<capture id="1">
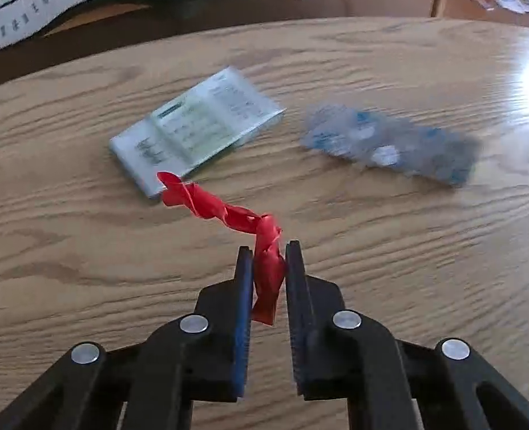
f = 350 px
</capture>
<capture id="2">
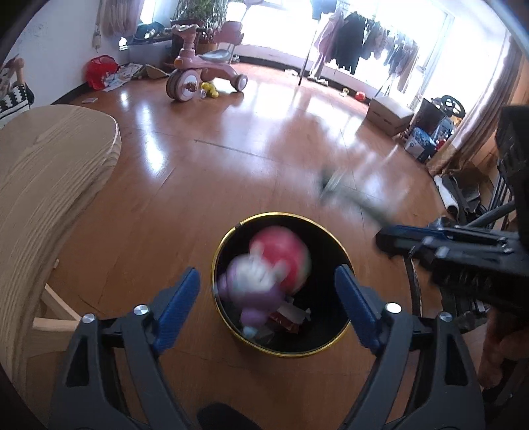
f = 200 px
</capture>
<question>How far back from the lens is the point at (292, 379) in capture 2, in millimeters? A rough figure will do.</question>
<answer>Roughly 387 mm.</answer>
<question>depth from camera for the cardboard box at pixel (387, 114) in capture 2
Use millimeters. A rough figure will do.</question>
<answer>Roughly 1611 mm.</answer>
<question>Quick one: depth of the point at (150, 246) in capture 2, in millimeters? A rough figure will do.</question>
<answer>Roughly 519 mm.</answer>
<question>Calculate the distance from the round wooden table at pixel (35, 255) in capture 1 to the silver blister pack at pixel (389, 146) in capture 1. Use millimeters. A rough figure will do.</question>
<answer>Roughly 216 mm.</answer>
